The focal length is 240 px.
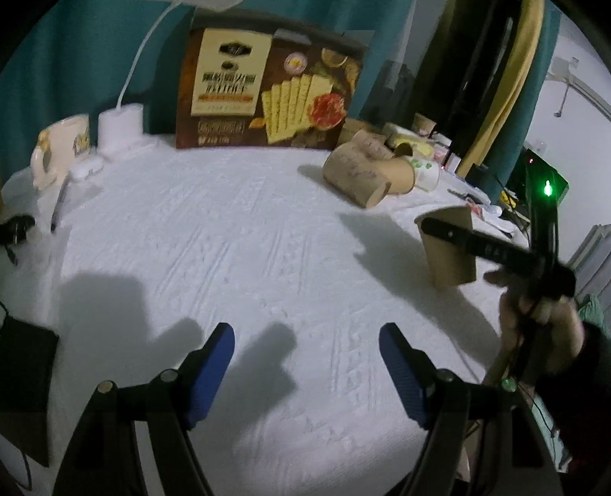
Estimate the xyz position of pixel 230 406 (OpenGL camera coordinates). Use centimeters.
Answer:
(-4.6, -9.6, -11.9)

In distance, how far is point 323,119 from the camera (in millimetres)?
432

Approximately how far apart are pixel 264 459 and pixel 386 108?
4.864 ft

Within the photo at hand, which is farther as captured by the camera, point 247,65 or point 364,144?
point 364,144

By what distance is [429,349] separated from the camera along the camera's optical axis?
18.8cm

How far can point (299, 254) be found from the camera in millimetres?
234

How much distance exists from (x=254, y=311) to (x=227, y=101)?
1.112 feet

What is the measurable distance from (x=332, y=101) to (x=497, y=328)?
477 millimetres

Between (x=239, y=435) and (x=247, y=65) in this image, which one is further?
(x=247, y=65)

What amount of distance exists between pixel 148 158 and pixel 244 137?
0.565 feet

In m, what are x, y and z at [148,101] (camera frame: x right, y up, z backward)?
(-0.312, 0.301, -0.342)

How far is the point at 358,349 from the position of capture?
173 millimetres

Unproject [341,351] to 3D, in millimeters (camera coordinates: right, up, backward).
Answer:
(27, -78, -169)

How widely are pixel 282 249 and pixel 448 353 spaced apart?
19.6cm

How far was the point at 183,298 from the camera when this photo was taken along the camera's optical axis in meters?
0.163

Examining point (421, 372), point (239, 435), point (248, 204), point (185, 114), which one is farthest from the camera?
point (185, 114)

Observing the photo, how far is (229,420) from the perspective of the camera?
11.1 cm

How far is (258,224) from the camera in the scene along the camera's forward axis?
0.252 metres

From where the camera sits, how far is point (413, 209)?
390 millimetres

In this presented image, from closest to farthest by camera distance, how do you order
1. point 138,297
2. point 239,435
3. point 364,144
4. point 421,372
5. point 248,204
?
point 421,372 → point 239,435 → point 138,297 → point 248,204 → point 364,144

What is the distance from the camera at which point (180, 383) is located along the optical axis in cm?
6.5

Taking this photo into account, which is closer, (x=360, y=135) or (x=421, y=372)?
(x=421, y=372)

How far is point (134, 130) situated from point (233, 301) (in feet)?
1.196
